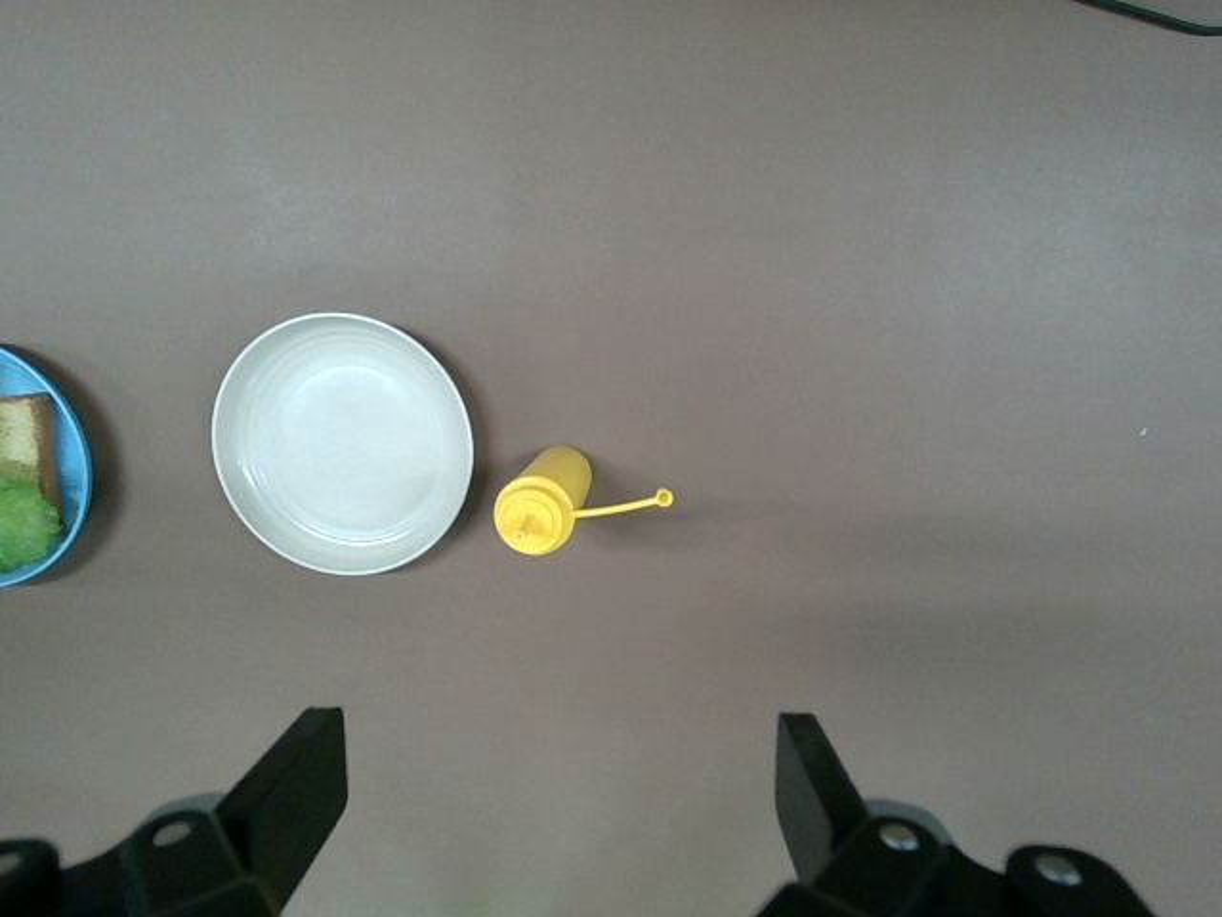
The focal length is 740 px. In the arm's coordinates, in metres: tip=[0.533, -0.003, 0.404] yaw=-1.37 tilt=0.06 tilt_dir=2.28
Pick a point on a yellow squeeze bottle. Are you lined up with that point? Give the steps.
Yellow squeeze bottle: at (537, 514)
Spot straight below the gripper: (623, 462)
Offset right in the picture ≈ -0.044 m
Offset up in the picture ≈ -0.007 m
Picture right, in the arm's axes = (cos(yaw), sin(yaw)) = (cos(-1.37), sin(-1.37)) = (0.199, -0.980)
Picture up, in the arm's axes = (-sin(yaw), cos(yaw)) = (0.980, 0.199)
Move = offset right × picture right + offset up × picture up = -0.044 × (0.199, -0.980) + (-0.007) × (0.980, 0.199) = (-0.016, 0.042) m
Target = tip + move = (0.533, -0.003) + (-0.016, 0.042) = (0.517, 0.039) m
Distance to move = √((-0.016)² + 0.042²) = 0.045 m
Lined up (within 0.02 m)? 0.045 ≥ 0.02, so no
